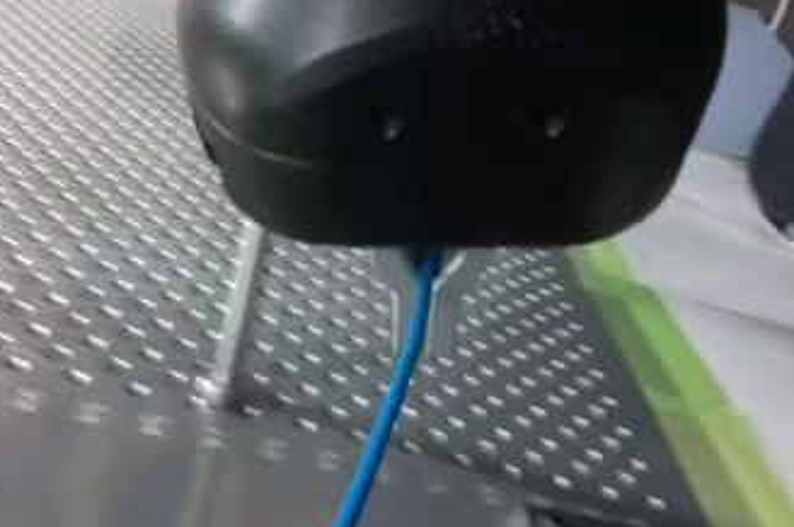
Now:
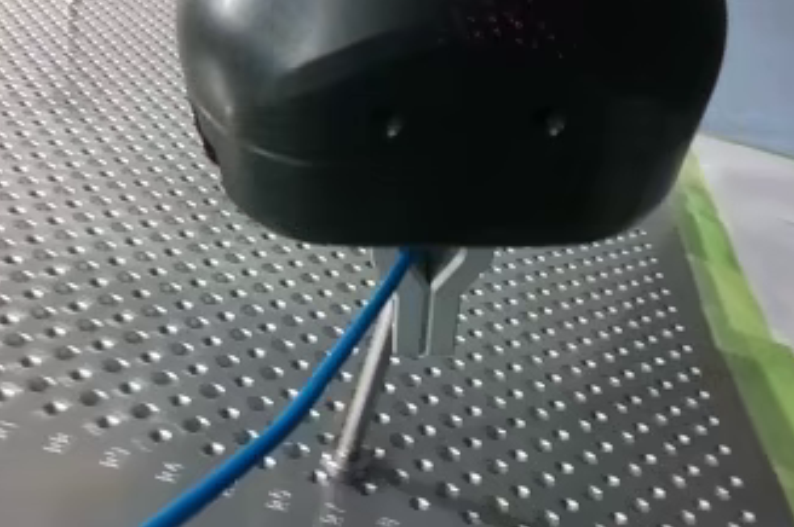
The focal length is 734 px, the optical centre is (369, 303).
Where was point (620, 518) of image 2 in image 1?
[505, 435]
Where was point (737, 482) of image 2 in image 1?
[611, 402]
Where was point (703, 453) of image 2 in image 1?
[578, 377]
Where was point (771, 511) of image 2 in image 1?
[643, 427]
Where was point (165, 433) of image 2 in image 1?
[22, 363]
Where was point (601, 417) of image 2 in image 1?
[479, 345]
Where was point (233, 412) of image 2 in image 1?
[99, 342]
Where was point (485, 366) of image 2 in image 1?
[363, 299]
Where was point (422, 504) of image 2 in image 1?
[307, 426]
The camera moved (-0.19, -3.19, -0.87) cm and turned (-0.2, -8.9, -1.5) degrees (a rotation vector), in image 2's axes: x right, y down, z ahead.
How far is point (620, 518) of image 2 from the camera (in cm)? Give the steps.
In image 1: (505, 435)
Lens distortion: small
Corrected for the turn = (505, 435) rotated by (0.2, 8.9, 1.5) degrees = (624, 443)
Disparity in y = 443 - 518 = -75 px
Pixels from centre = 443 - 303 = 140 px
Depth = (focal length · move down - pixels from centre · move ahead) / disparity = (734 · (-3.19) - 140 · (-0.87)) / (-75) = (-2341.46 - (-121.8)) / (-75) = -2219.66 / (-75) = 29.6 cm
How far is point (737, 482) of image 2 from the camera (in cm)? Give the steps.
In image 1: (611, 402)
Lens distortion: small
Corrected for the turn = (611, 402) rotated by (0.2, 8.9, 1.5) degrees = (742, 414)
Disparity in y = 414 - 482 = -68 px
Pixels from centre = 414 - 303 = 111 px
Depth = (focal length · move down - pixels from centre · move ahead) / disparity = (734 · (-3.19) - 111 · (-0.87)) / (-68) = (-2341.46 - (-96.57)) / (-68) = -2244.89 / (-68) = 33.0 cm
